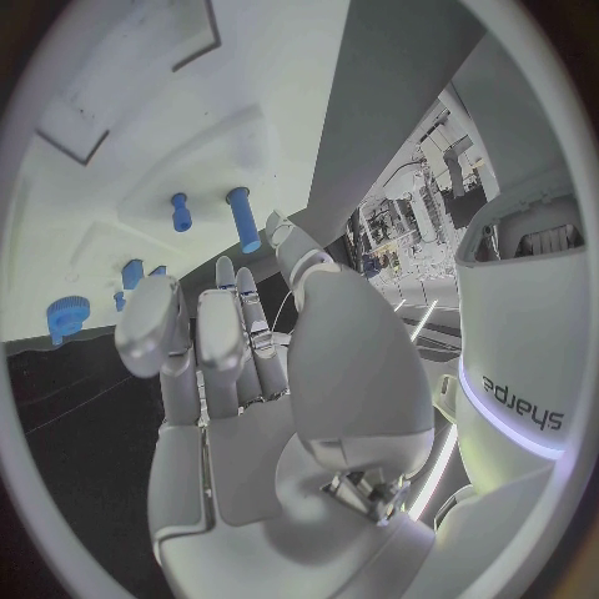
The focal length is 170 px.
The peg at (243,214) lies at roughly 12.6 centimetres from the camera.
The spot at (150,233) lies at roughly 10.8 centimetres from the camera.
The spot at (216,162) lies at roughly 9.4 centimetres from the camera.
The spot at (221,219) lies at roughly 15.6 centimetres from the camera.
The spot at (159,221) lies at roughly 10.4 centimetres from the camera.
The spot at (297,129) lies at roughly 10.3 centimetres from the camera.
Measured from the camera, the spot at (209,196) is 11.8 centimetres away.
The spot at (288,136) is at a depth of 10.7 centimetres.
